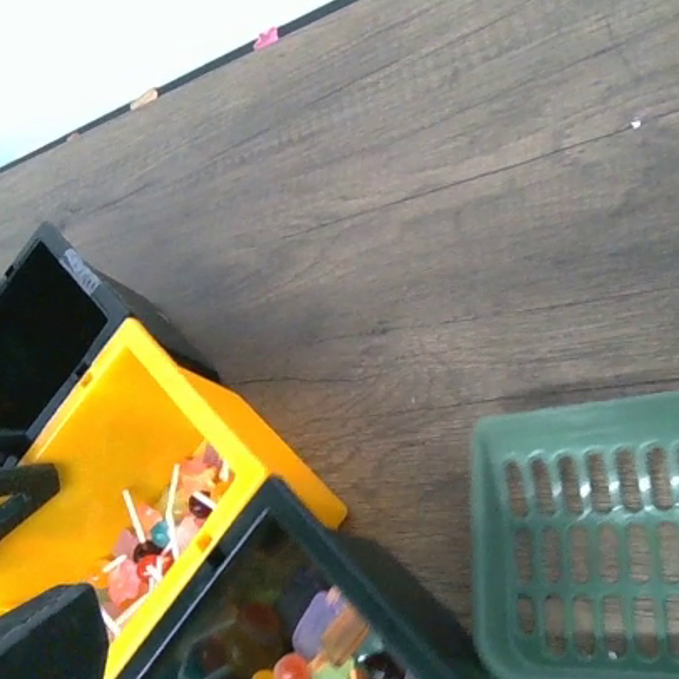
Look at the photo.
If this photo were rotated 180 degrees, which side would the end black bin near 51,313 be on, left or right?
Right.

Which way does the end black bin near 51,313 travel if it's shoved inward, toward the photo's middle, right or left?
Right.

